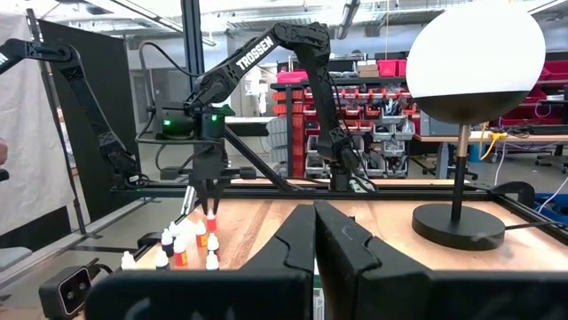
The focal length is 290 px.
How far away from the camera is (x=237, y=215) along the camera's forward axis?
0.646m

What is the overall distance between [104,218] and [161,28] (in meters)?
3.430

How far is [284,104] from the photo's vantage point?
2.597 metres

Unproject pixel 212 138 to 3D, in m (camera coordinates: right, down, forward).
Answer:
(-0.134, -0.042, 0.530)

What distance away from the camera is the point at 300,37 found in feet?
1.981

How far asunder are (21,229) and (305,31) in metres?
2.395

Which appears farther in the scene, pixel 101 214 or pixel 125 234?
pixel 101 214

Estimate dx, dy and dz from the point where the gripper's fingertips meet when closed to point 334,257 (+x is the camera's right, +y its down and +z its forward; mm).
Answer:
(3, 7, -32)

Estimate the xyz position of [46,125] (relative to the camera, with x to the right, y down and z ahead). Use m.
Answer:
(-1.716, -0.254, 2.042)

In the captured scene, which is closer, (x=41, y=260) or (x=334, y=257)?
(x=334, y=257)

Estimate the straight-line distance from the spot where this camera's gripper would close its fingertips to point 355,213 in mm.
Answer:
556

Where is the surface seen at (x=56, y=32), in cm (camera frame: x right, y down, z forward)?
(-174.7, -98.0, 216.9)

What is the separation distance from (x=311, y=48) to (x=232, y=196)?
415 millimetres

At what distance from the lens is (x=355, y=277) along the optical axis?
0.061m

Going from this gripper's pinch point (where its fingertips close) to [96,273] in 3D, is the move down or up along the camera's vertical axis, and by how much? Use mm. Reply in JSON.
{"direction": "down", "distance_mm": 141}

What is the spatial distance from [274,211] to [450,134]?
1.970m

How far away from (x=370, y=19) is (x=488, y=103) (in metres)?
4.727

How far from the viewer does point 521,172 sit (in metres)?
3.273

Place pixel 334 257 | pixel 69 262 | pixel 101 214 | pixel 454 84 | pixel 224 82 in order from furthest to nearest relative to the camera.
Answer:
pixel 101 214
pixel 69 262
pixel 224 82
pixel 454 84
pixel 334 257

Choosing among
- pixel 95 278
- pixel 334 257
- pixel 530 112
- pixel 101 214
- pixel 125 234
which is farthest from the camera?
pixel 530 112

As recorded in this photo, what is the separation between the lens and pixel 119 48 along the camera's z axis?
2806mm

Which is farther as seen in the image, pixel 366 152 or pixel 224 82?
pixel 366 152

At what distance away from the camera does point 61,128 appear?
7.070 ft

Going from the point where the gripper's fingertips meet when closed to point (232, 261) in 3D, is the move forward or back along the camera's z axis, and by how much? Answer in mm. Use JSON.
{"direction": "forward", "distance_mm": 357}

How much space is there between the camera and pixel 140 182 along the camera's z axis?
0.821 m

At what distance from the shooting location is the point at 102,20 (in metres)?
4.448

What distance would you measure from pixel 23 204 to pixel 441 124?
2990 millimetres
